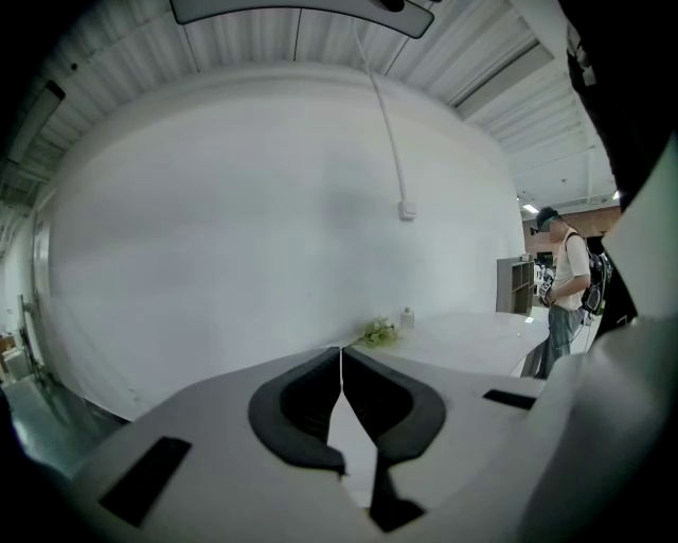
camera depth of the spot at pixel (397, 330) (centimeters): 65
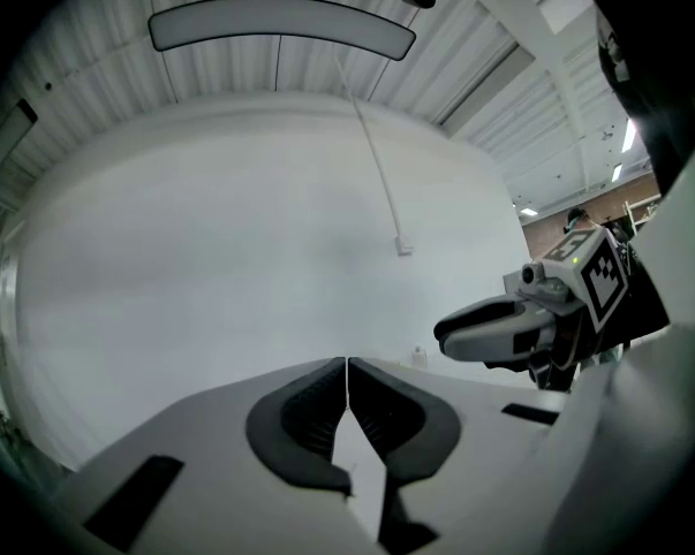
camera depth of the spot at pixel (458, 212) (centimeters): 109
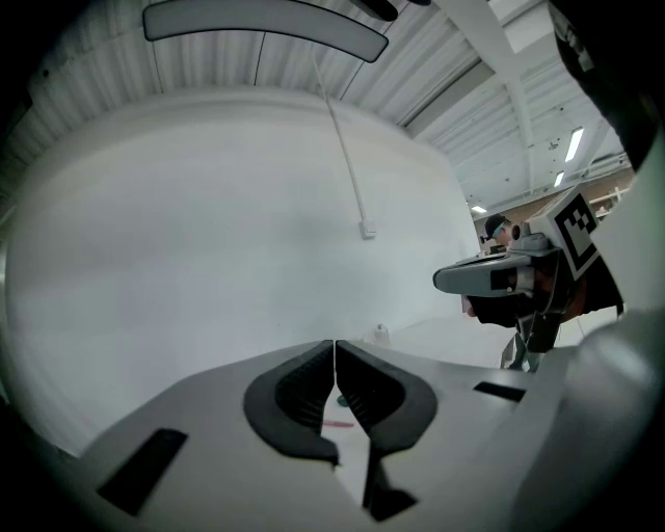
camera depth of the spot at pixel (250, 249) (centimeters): 59
